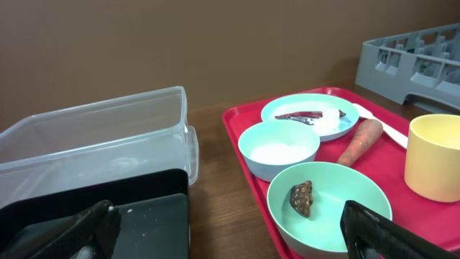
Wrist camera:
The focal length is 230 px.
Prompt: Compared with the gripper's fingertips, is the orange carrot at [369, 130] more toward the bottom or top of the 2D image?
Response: The orange carrot at [369, 130] is nearer the top of the 2D image than the gripper's fingertips.

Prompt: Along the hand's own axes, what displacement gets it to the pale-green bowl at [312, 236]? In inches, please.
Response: It's 3.6 inches to the right, 5.8 inches down and 4.3 inches forward.

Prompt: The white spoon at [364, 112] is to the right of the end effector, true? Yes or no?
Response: yes

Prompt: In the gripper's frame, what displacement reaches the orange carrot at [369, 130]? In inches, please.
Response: Measured from the fingertips in the gripper's frame, the orange carrot at [369, 130] lies 8.6 inches to the right, 3.5 inches down and 10.1 inches forward.

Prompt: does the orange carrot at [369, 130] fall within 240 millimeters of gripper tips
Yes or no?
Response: no

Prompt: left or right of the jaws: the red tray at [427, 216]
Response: For the red tray at [427, 216], it's right.

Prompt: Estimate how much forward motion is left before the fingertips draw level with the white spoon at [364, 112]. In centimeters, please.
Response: The white spoon at [364, 112]: 34.8 centimeters.

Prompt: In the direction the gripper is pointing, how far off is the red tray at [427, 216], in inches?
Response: The red tray at [427, 216] is 4.7 inches ahead.

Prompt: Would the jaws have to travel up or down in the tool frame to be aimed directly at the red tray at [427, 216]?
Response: For pointing at the red tray at [427, 216], the required vertical shift in the gripper frame is down.

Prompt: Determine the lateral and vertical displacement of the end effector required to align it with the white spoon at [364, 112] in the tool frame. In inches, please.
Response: To line the gripper up with the white spoon at [364, 112] in its own frame, it should move 10.2 inches to the right and 3.7 inches down.

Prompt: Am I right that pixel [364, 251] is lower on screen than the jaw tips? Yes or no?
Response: Yes.

